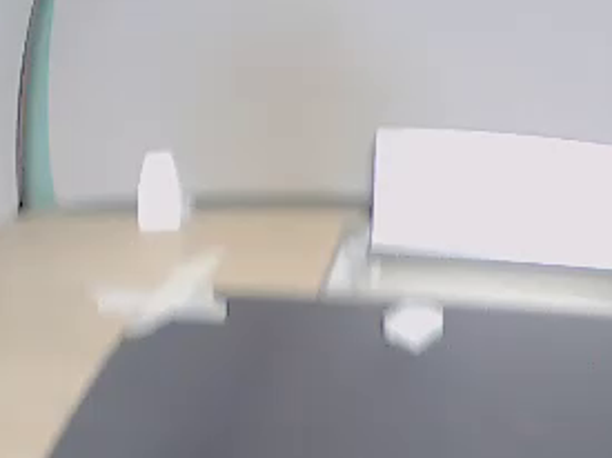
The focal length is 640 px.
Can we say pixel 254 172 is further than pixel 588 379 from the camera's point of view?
Yes

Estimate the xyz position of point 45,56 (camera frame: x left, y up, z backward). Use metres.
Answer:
(0.315, 0.212, -0.551)

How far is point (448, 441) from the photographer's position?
0.263 m

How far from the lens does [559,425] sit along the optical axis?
0.265 metres

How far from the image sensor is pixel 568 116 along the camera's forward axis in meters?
0.426

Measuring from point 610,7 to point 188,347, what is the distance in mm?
365

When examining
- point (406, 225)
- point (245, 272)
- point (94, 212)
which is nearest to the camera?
point (245, 272)

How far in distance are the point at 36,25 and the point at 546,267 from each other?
23.58 inches

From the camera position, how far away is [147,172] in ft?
1.700

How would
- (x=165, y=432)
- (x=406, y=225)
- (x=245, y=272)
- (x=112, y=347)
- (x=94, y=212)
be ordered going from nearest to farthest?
(x=165, y=432) → (x=112, y=347) → (x=245, y=272) → (x=406, y=225) → (x=94, y=212)

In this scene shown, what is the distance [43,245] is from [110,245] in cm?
9.1

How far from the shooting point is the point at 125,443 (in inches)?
10.78

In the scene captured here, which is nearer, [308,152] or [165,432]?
[165,432]

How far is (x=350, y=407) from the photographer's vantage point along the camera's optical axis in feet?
0.953

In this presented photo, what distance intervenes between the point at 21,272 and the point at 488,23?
425mm

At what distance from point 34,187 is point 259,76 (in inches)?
12.84

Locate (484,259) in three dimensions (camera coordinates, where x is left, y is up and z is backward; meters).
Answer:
(-0.133, -0.022, -0.462)

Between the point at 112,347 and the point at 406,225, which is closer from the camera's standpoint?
the point at 112,347

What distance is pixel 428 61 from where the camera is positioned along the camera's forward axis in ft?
1.426

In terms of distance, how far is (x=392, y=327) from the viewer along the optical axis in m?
0.349

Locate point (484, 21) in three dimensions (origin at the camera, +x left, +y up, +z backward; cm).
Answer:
(-11.7, 15.5, -41.1)

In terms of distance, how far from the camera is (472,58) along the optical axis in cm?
42.6

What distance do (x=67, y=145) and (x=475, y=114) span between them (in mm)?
375
